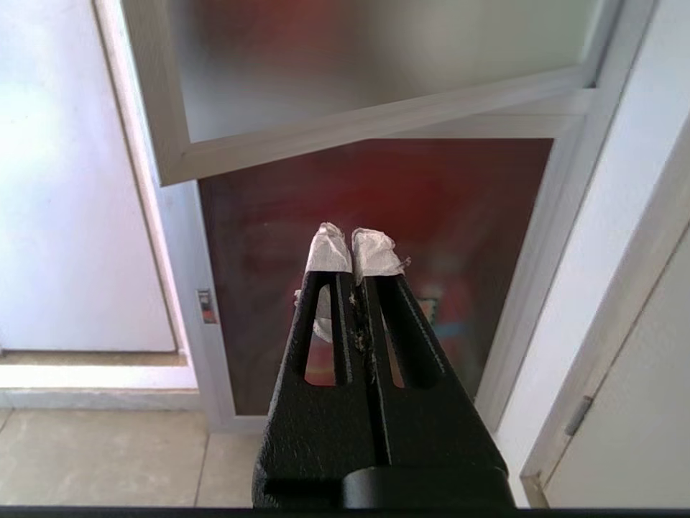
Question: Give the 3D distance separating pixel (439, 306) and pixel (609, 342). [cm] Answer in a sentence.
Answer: The distance of pixel (439, 306) from pixel (609, 342) is about 28.1 cm.

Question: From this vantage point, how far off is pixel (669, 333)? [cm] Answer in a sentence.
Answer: Looking through the camera, pixel (669, 333) is about 64.8 cm away.

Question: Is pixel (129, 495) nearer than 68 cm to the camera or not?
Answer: nope

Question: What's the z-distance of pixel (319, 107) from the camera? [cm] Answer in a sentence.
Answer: Looking through the camera, pixel (319, 107) is about 45.9 cm away.

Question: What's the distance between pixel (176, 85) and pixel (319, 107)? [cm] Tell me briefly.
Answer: Straight-line distance, pixel (176, 85) to pixel (319, 107): 14.5 cm.

